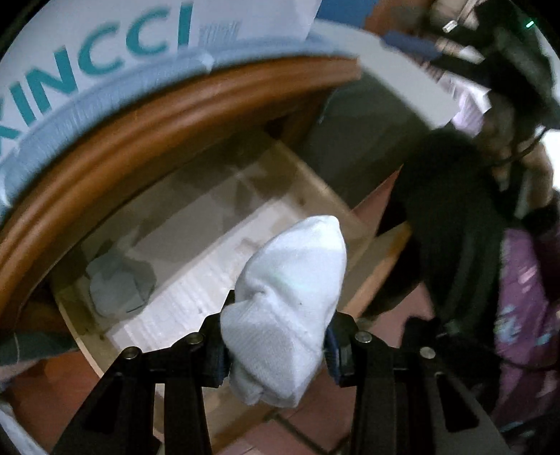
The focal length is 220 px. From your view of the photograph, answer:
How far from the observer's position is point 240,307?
0.273 feet

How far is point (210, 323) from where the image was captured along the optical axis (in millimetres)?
90

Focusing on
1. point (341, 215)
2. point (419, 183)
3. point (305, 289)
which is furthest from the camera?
point (341, 215)

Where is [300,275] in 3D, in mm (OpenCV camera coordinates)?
(8, 20, 88)

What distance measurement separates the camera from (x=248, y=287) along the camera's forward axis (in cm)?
9.0

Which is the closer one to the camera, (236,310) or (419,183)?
(236,310)

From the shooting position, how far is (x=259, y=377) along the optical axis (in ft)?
0.238

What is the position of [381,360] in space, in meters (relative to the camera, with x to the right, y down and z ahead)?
(0.035, 0.046, 0.061)

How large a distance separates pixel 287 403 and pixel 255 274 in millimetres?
60

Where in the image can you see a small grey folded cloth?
(119,286)

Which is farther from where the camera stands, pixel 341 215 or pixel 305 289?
pixel 341 215

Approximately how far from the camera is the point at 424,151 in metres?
0.194

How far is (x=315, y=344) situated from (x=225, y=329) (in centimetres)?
3.6

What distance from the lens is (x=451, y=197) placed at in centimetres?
18.1

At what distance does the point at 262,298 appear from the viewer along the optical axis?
82 mm

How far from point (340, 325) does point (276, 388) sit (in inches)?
1.51

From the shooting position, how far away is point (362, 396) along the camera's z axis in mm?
47

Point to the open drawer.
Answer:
(208, 246)
